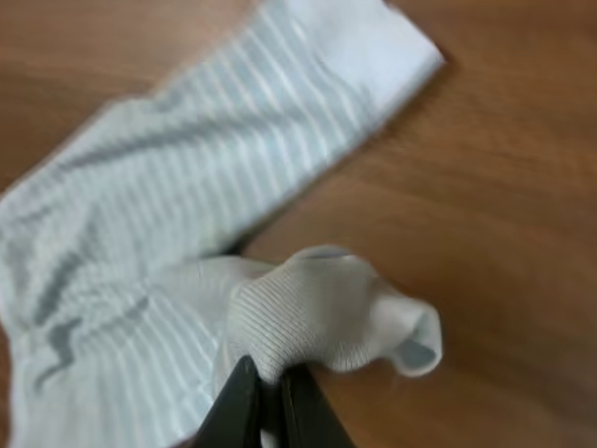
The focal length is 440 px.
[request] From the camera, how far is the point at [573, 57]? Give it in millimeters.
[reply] 157 mm
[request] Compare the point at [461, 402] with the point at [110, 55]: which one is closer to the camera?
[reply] the point at [461, 402]
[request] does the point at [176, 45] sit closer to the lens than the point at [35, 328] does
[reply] yep
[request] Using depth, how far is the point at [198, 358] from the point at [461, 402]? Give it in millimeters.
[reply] 129 mm
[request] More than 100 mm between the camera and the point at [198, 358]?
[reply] yep
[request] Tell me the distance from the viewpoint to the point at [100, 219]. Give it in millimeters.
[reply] 248 mm
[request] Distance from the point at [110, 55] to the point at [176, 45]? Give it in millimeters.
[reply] 47 mm
